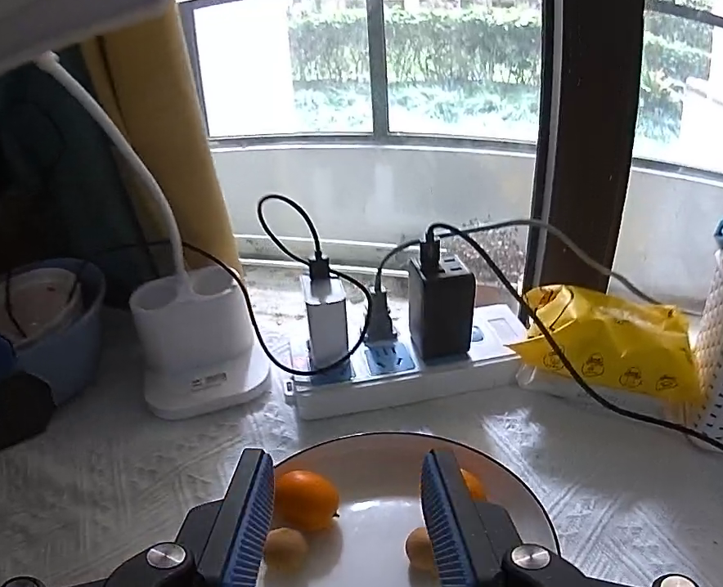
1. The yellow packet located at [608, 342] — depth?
~12.2 in
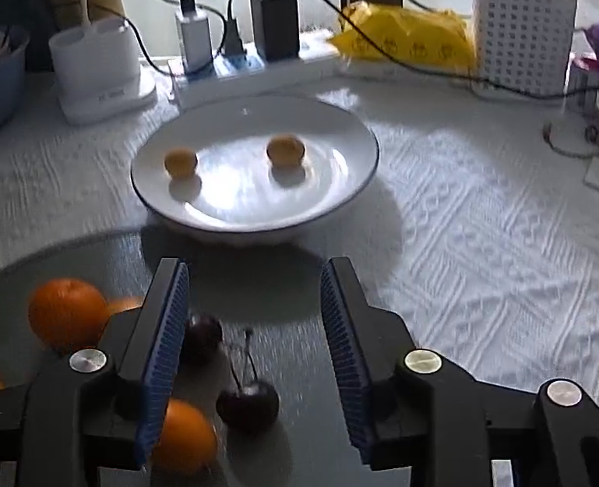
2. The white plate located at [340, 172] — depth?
~13.7 in
